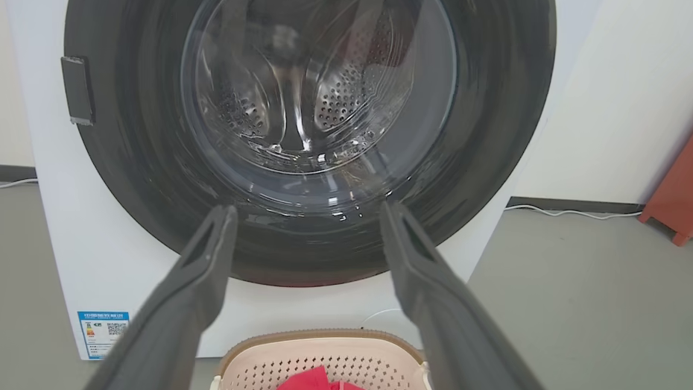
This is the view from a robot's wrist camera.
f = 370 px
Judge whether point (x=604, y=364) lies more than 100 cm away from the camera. No.
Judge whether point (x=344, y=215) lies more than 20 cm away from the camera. Yes.
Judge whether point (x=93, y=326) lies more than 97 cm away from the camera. No.
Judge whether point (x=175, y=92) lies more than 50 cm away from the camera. No.
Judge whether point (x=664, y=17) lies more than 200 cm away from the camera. No.
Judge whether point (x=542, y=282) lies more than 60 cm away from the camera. Yes.
